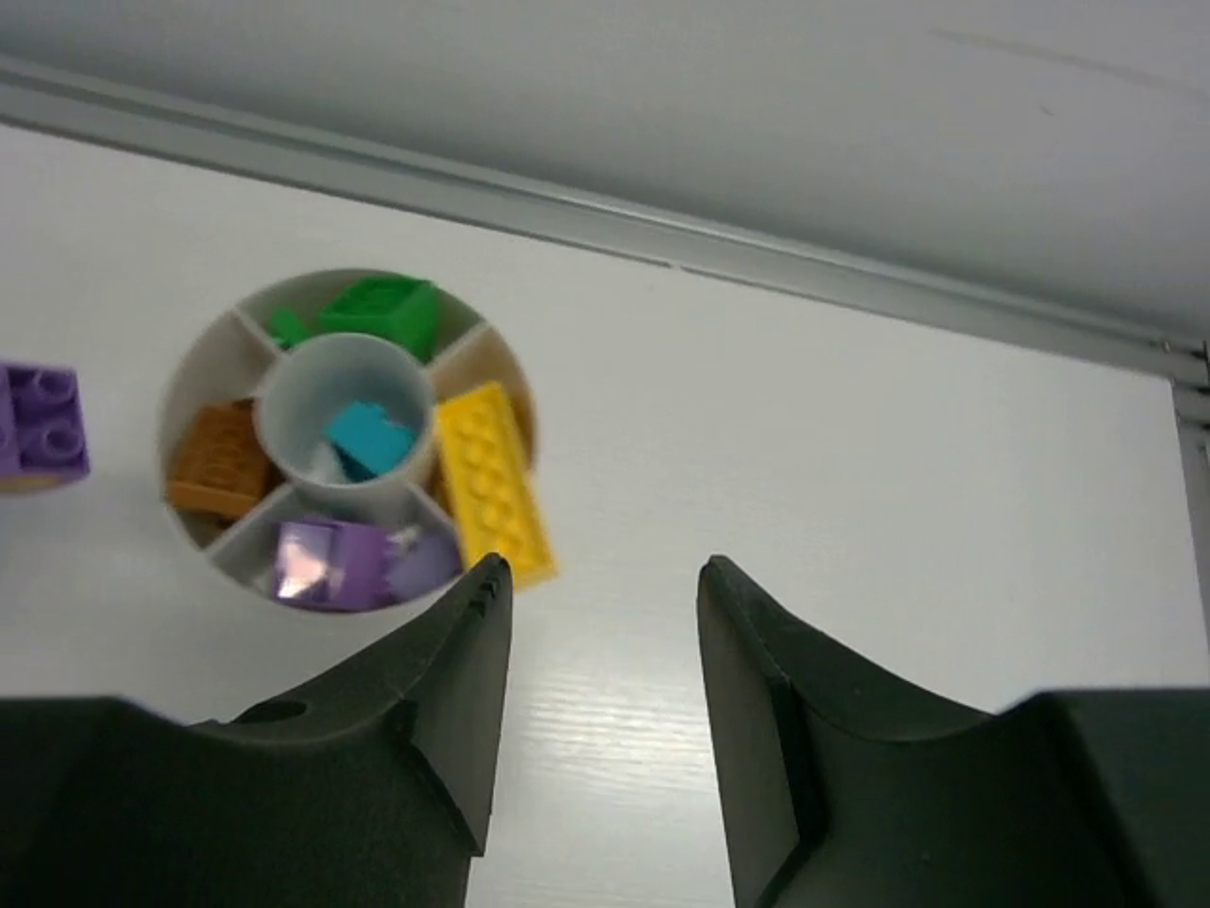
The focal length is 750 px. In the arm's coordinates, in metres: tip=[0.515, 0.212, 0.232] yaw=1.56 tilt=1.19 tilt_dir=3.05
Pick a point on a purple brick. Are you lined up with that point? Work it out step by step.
Purple brick: pixel (44, 445)
Going straight down, the gripper lands at: (510, 666)
Gap right in the picture ≈ -0.138 m
Gap up in the picture ≈ 0.042 m
Picture right, in the arm's axes = (cos(yaw), sin(yaw)) = (cos(1.56), sin(1.56)) = (0.011, 1.000)
Picture up, in the arm's axes = (-sin(yaw), cos(yaw)) = (-1.000, 0.011)
Move = gap right * picture right + gap up * picture up = -0.138 * (0.011, 1.000) + 0.042 * (-1.000, 0.011) = (-0.044, -0.138) m
Goal = tip + move = (0.515, 0.212) + (-0.044, -0.138) = (0.471, 0.074) m
Length of the move = sqrt((-0.044)^2 + (-0.138)^2) = 0.145 m
Lined up (within 0.02 m)? 0.145 >= 0.02, so no
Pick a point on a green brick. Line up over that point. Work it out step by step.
Green brick: pixel (392, 311)
Going straight down, the gripper lands at: (510, 666)
Gap right in the picture ≈ -0.060 m
Gap up in the picture ≈ 0.125 m
Picture right, in the arm's axes = (cos(yaw), sin(yaw)) = (cos(1.56), sin(1.56)) = (0.011, 1.000)
Picture up, in the arm's axes = (-sin(yaw), cos(yaw)) = (-1.000, 0.011)
Move = gap right * picture right + gap up * picture up = -0.060 * (0.011, 1.000) + 0.125 * (-1.000, 0.011) = (-0.126, -0.059) m
Goal = tip + move = (0.515, 0.212) + (-0.126, -0.059) = (0.389, 0.153) m
Length of the move = sqrt((-0.126)^2 + (-0.059)^2) = 0.139 m
Lined up before the move (within 0.02 m)? 0.139 >= 0.02, so no
